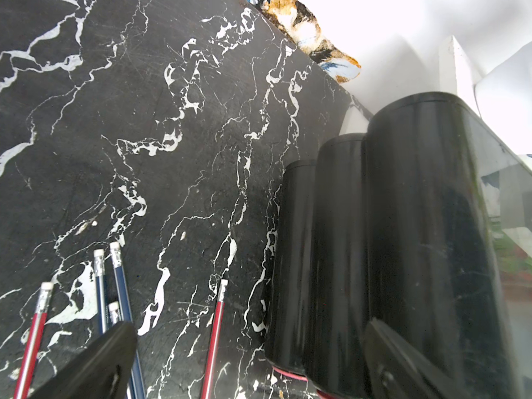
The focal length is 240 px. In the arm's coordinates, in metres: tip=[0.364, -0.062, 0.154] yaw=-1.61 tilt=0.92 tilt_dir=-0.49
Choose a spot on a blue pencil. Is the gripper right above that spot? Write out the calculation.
Blue pencil: at (115, 252)
Spot straight below the gripper: (168, 308)
Error right in the image ≈ -0.048 m
Error up in the image ≈ 0.042 m
Image right, in the arm's axes = (cos(yaw), sin(yaw)) = (cos(-1.61), sin(-1.61)) = (-0.039, -0.999)
Image up, in the arm's axes = (-sin(yaw), cos(yaw)) = (0.999, -0.039)
Move = error right × image right + error up × image up = -0.048 × (-0.039, -0.999) + 0.042 × (0.999, -0.039) = (0.044, 0.046) m
Goal = tip + move = (0.364, -0.062) + (0.044, 0.046) = (0.408, -0.016) m
Length of the move = √(0.044² + 0.046²) = 0.064 m
Lined up (within 0.02 m)? 0.064 ≥ 0.02, so no
